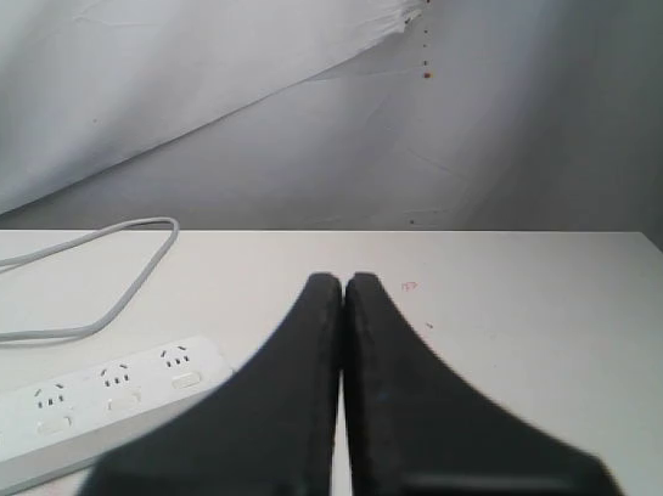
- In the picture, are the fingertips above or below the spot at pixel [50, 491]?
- Above.
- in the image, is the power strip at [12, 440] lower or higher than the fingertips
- Lower.
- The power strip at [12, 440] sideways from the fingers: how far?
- 19.4 cm to the left.
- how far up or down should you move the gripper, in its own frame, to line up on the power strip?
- 20.5 cm down.
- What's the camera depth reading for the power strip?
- Approximately 36.7 cm.
